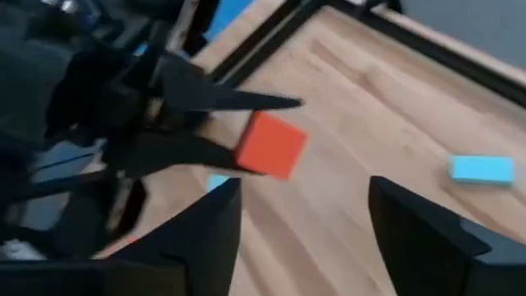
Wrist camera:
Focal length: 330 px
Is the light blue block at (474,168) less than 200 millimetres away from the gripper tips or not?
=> No
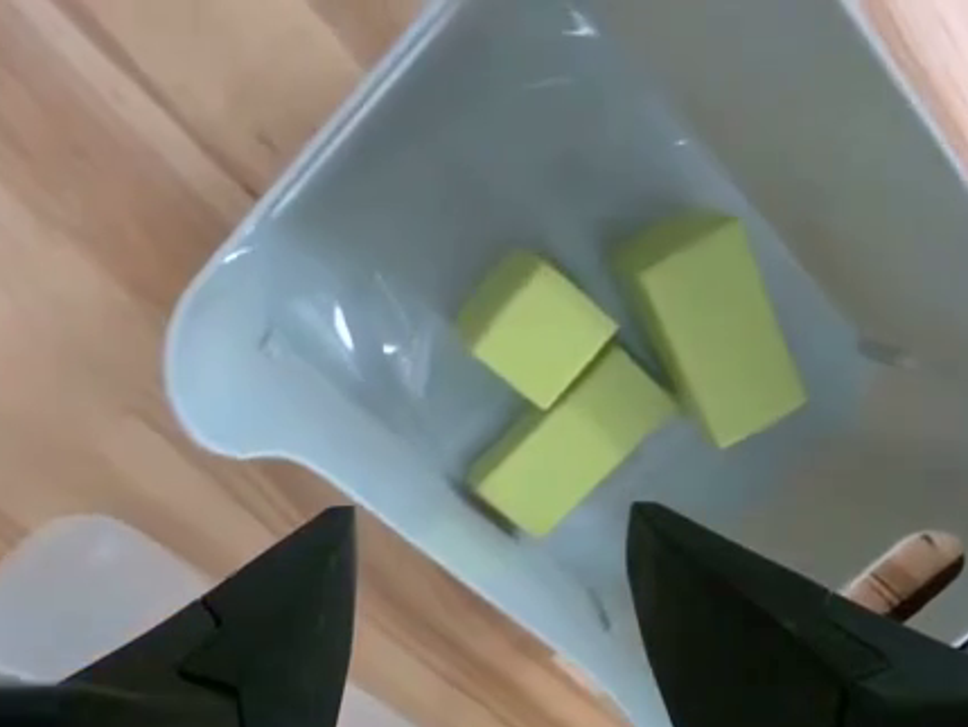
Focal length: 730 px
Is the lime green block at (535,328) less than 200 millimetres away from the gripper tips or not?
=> Yes
